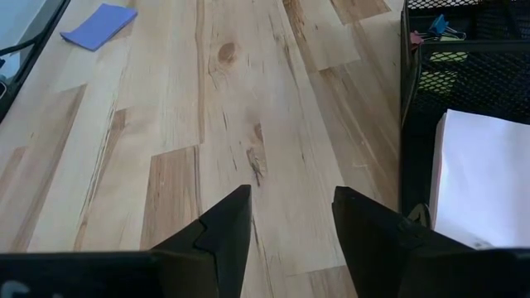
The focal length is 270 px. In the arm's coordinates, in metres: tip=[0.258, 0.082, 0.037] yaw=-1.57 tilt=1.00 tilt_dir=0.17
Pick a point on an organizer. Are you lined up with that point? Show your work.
Organizer: at (466, 75)
Where the gripper would land if lowered straight down: (311, 234)
Error right in the image ~ 0.089 m
Error up in the image ~ 0.062 m
Image right, in the arm's axes = (cos(yaw), sin(yaw)) = (cos(-1.57), sin(-1.57)) = (0.001, -1.000)
Image up, in the arm's axes = (-sin(yaw), cos(yaw)) = (1.000, 0.001)
Move = error right * image right + error up * image up = 0.089 * (0.001, -1.000) + 0.062 * (1.000, 0.001) = (0.062, -0.089) m
New position = tip + move = (0.258, 0.082) + (0.062, -0.089) = (0.320, -0.007) m
Length of the move = sqrt(0.062**2 + (-0.089)**2) = 0.108 m
Lined up (within 0.02 m)? 0.108 >= 0.02, so no
